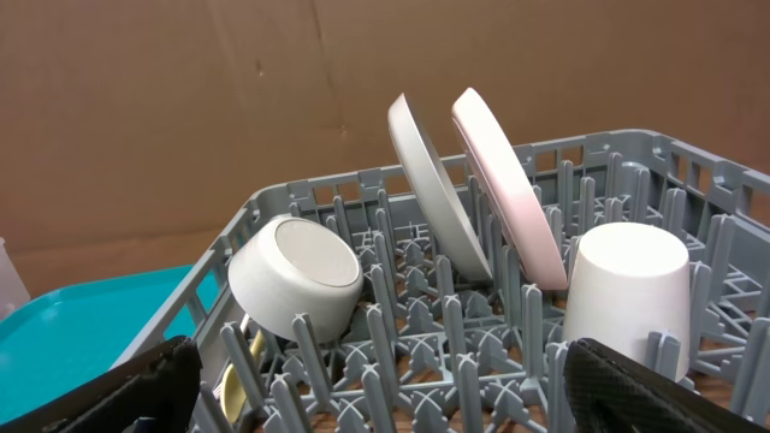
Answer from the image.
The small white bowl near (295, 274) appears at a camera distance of 11.6 inches.
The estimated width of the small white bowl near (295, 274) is 4.1 inches.
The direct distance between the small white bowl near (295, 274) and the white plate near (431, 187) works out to 4.8 inches.
